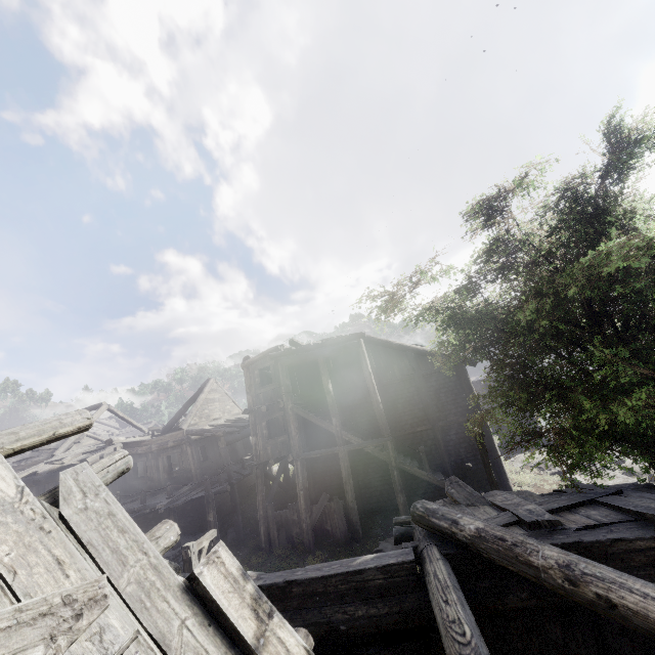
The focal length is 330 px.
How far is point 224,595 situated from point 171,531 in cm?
71

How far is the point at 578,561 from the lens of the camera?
138 inches

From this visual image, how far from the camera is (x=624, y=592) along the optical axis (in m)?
3.08

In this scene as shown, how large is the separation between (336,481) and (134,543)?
1726 cm

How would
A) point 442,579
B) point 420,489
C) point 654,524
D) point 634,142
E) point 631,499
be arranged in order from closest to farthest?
point 442,579, point 654,524, point 631,499, point 634,142, point 420,489

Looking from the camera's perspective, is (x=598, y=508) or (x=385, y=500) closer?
(x=598, y=508)

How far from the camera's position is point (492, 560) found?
4297mm

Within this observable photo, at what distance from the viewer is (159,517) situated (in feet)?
61.7

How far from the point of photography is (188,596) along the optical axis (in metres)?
2.51

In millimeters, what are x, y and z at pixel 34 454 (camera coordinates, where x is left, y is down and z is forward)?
(19795, 8602, 22109)

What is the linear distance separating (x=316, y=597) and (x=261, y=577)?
0.94m

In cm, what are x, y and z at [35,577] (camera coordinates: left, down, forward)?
(184, 157, 206)

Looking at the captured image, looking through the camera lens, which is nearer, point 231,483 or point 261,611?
point 261,611

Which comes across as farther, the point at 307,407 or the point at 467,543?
the point at 307,407

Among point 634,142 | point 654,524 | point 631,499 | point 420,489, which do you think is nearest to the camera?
point 654,524

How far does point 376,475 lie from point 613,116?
1717 cm

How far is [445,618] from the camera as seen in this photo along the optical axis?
3.51 metres

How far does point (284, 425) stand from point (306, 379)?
11.0 ft

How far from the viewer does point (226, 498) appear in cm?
2114

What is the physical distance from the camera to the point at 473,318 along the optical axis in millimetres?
9938

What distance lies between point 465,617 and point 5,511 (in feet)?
13.8

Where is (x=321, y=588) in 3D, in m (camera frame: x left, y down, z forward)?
(0.08, 3.88, 4.86)

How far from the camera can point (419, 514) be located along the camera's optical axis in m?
5.48
